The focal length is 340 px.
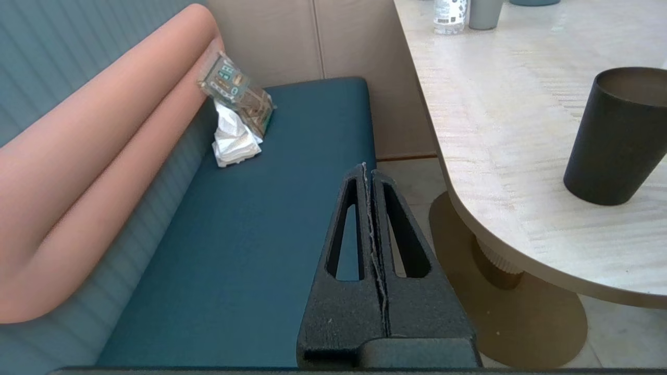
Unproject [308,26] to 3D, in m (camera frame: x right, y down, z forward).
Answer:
(-0.113, -0.656, 1.329)

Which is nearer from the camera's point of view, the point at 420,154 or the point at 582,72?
the point at 582,72

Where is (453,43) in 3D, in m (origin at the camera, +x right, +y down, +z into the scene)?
(0.249, -0.316, 0.712)

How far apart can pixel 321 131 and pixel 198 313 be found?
0.664m

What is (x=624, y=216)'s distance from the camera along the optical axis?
1.068 feet

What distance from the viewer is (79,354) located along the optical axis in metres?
0.580

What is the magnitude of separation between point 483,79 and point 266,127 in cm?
75.9

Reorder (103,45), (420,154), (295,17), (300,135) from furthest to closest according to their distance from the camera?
(420,154) > (295,17) > (300,135) > (103,45)

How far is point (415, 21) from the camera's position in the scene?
0.857m

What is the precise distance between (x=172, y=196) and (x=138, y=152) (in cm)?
21.1

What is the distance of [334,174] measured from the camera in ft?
3.015

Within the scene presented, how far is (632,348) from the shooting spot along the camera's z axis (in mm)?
912

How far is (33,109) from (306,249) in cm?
53.7

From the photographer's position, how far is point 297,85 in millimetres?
1400

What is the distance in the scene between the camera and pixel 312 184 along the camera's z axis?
90.0 centimetres

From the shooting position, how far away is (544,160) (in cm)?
39.7

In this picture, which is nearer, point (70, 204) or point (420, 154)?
point (70, 204)

